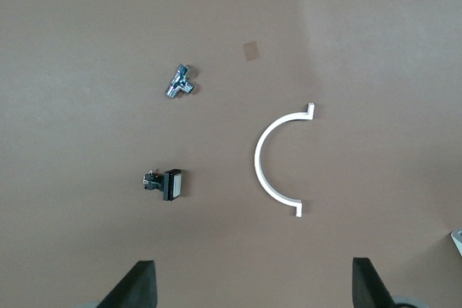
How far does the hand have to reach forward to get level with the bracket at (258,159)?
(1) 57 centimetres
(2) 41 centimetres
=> 2
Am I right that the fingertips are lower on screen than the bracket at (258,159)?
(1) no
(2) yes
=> 2
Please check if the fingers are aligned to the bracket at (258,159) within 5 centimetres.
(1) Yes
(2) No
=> 1
